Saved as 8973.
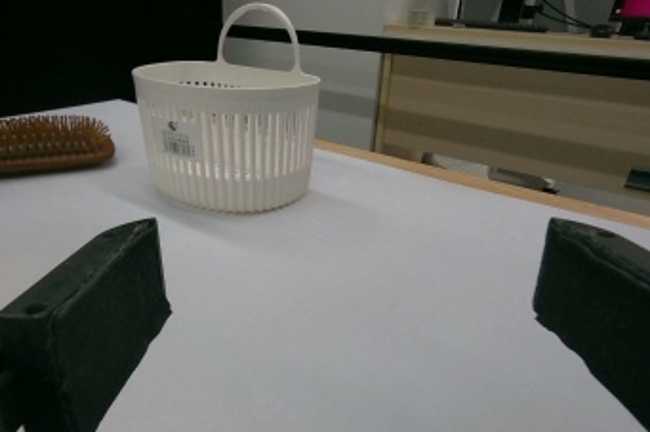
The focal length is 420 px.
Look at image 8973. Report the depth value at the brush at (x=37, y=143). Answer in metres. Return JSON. {"answer_m": 0.398}
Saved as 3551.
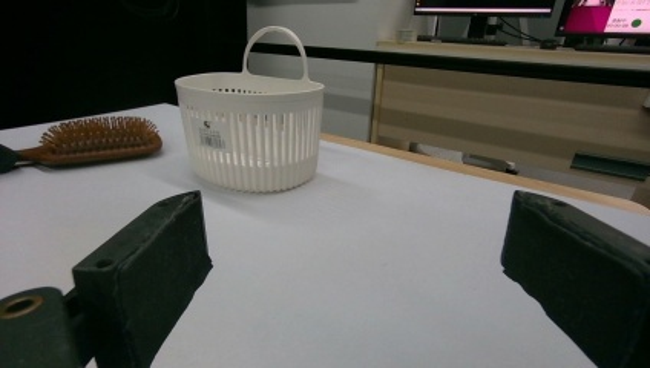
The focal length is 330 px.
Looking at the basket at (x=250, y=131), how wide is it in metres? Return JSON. {"answer_m": 0.145}
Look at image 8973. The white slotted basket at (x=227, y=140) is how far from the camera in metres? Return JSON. {"answer_m": 0.306}
